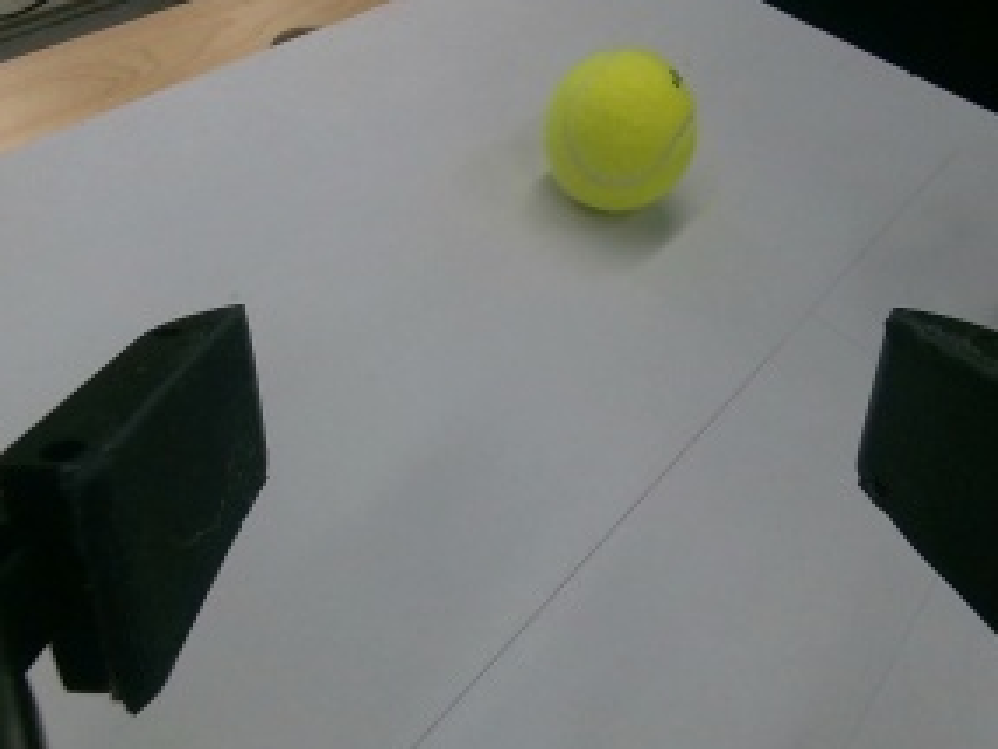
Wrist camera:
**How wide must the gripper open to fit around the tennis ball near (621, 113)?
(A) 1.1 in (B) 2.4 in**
B

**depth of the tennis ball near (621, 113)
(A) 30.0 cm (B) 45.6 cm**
A

